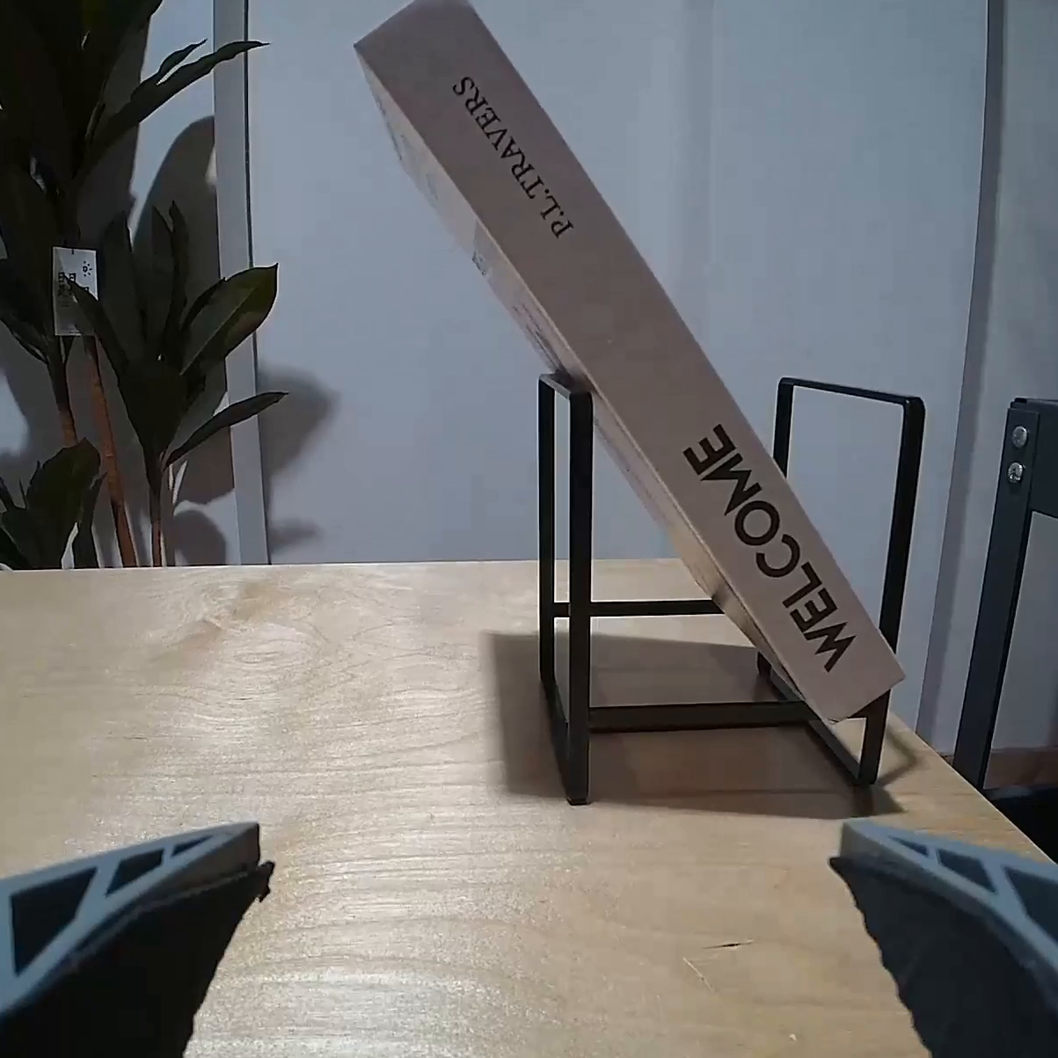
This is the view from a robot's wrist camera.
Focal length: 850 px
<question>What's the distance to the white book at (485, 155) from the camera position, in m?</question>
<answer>0.214 m</answer>
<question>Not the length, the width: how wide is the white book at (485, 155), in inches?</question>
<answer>1.3 in</answer>
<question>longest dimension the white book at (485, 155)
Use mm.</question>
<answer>240 mm</answer>
